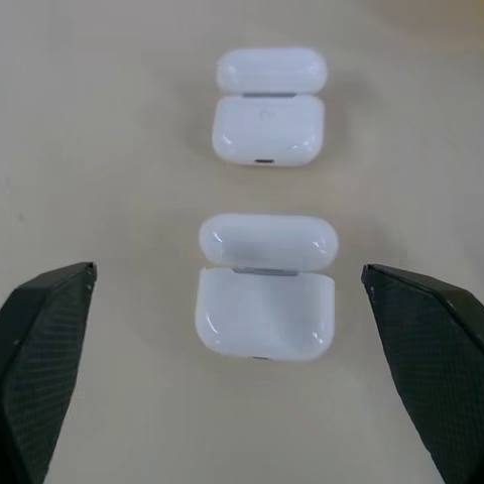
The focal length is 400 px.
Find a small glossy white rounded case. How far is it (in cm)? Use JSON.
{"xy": [269, 118], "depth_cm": 15.6}
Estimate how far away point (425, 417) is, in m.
0.07
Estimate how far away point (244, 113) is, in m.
0.16
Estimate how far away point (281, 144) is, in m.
0.15
